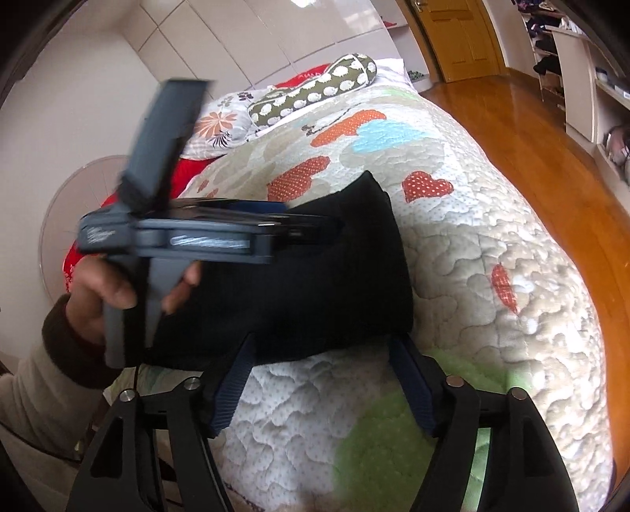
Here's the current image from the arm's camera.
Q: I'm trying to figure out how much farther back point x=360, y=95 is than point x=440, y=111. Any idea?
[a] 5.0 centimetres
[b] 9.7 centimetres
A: b
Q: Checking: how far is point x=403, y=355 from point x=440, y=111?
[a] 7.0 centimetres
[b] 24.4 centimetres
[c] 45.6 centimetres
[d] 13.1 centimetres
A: c
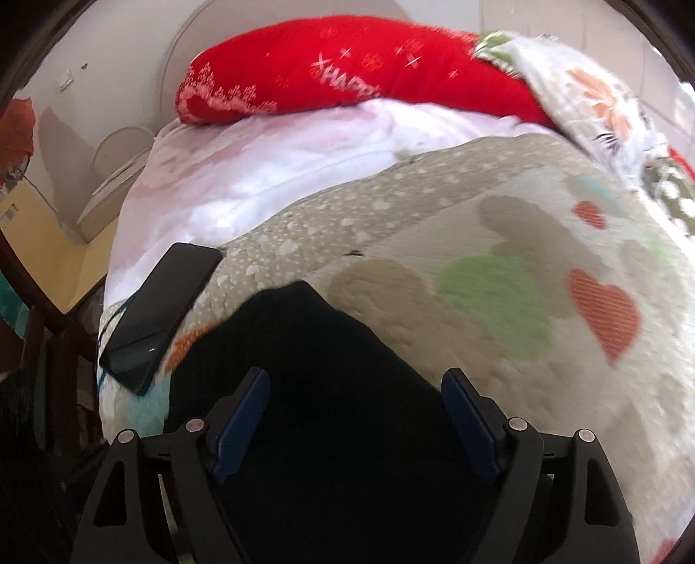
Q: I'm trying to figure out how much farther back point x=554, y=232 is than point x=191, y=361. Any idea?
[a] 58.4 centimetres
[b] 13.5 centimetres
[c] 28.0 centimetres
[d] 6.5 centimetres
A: d
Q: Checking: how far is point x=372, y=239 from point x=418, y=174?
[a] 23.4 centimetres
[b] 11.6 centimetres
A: b
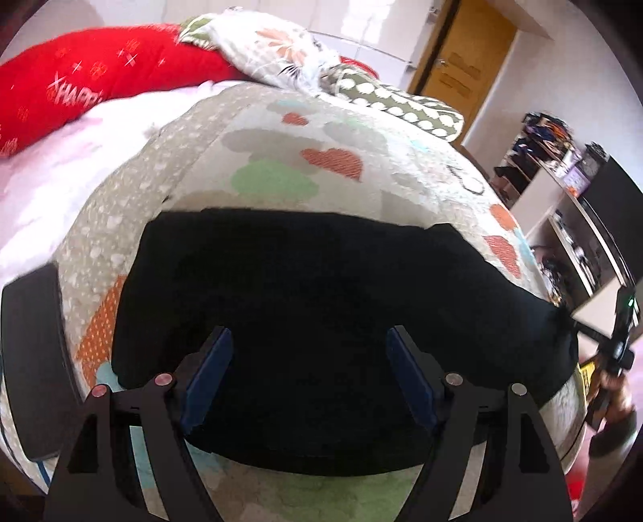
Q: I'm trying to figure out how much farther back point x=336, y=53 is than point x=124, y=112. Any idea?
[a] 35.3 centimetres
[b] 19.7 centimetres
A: a
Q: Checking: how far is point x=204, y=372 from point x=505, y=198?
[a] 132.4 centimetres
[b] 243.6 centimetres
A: b
